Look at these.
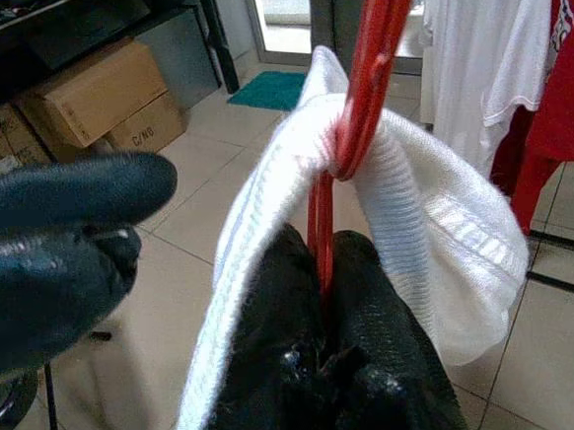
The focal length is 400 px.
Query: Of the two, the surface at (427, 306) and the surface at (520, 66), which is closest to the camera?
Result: the surface at (427, 306)
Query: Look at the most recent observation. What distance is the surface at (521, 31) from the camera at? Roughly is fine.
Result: Roughly 58 cm from the viewpoint.
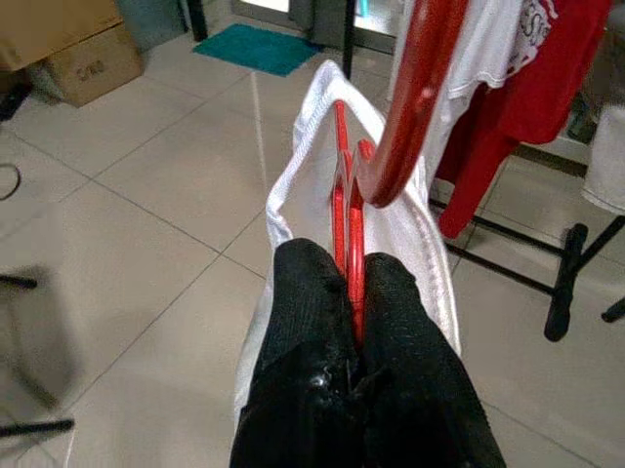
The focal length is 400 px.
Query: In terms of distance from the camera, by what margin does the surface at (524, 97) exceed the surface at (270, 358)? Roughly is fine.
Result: Just about 54 cm.
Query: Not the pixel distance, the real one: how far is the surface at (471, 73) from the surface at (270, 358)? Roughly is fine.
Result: 68 cm or so.
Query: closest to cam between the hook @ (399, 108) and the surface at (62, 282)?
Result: the hook @ (399, 108)
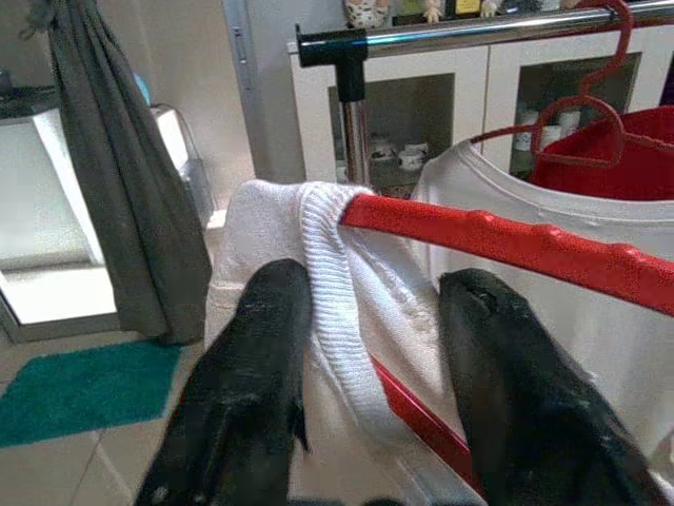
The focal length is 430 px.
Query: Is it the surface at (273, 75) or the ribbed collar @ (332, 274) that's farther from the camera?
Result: The surface at (273, 75).
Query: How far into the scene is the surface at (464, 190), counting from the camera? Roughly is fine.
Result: It's roughly 45 cm from the lens.
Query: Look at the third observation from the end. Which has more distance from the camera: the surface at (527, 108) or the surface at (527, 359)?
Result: I'd go with the surface at (527, 359).
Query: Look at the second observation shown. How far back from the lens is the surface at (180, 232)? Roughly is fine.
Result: I'd say 109 cm.
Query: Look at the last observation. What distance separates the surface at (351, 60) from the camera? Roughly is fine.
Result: Approximately 34 cm.
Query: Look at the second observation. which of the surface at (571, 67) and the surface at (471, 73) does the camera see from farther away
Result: The surface at (471, 73), I'd say.
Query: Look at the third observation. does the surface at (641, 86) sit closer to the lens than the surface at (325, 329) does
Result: No
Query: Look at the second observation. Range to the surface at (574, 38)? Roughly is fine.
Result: 52 cm.
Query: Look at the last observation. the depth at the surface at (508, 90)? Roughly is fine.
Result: The surface at (508, 90) sits about 82 cm away.
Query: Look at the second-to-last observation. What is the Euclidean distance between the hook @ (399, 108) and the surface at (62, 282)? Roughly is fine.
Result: That's roughly 114 cm.
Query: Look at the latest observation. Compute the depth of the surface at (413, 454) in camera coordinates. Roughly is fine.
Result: Somewhere near 9 cm.
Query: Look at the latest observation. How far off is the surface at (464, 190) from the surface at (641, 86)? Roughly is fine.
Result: Straight line: 65 cm.
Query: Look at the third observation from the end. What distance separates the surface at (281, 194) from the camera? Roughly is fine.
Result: I'd say 6 cm.
